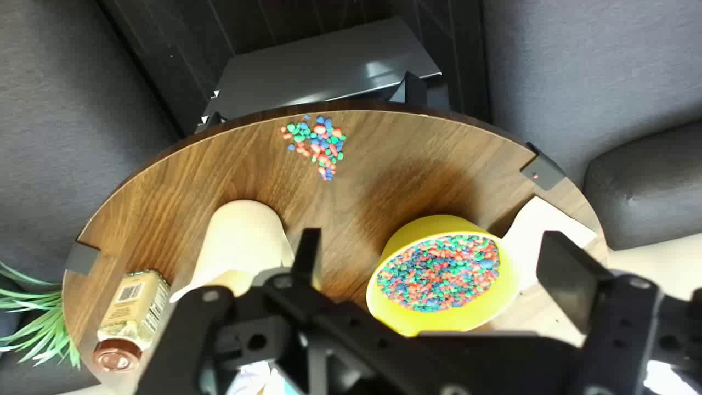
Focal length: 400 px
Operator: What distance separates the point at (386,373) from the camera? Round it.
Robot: Maybe 7 cm.
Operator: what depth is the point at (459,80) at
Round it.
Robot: Maybe 122 cm.
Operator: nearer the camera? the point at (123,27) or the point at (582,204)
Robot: The point at (582,204) is nearer.
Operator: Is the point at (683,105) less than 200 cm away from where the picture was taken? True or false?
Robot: true
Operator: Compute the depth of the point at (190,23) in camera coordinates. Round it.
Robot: It's roughly 106 cm from the lens.
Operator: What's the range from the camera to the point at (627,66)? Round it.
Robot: Close to 102 cm.
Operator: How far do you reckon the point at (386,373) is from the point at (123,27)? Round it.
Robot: About 125 cm.
